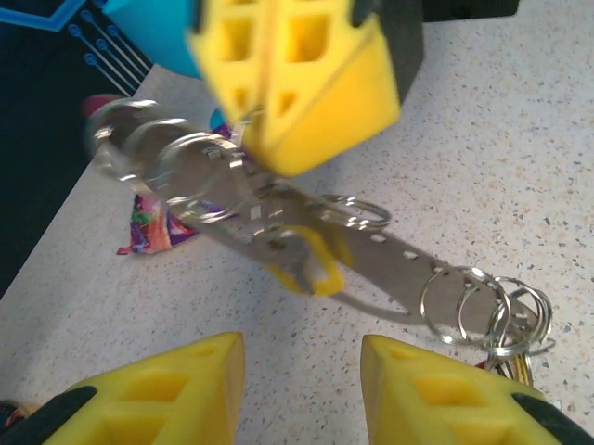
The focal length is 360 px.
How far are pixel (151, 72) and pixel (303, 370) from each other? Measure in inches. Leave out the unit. 24.7
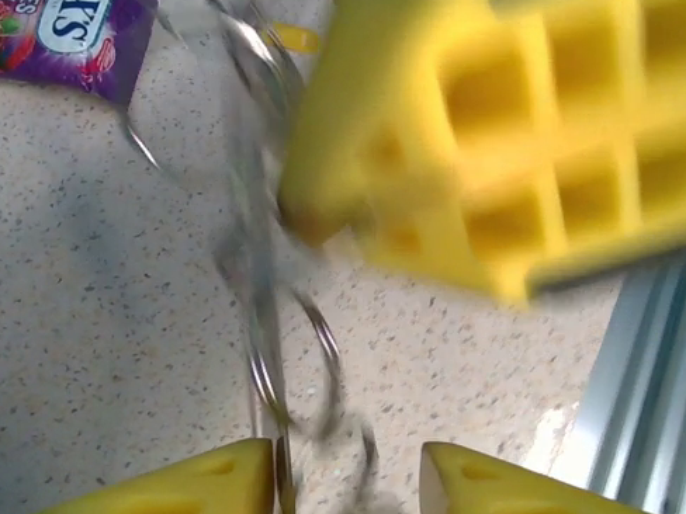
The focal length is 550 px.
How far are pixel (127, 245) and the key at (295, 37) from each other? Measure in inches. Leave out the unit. 7.8
